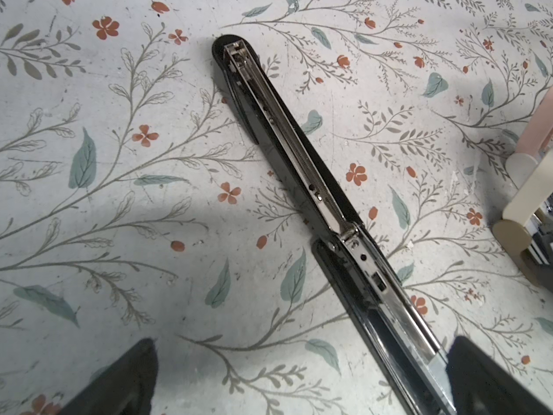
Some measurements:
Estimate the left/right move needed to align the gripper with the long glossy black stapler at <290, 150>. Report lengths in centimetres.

Left by 0.5 cm.

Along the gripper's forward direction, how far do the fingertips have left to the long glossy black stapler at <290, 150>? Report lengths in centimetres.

11.1 cm.

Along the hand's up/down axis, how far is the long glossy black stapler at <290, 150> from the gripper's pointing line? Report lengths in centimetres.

Up by 2.3 cm.

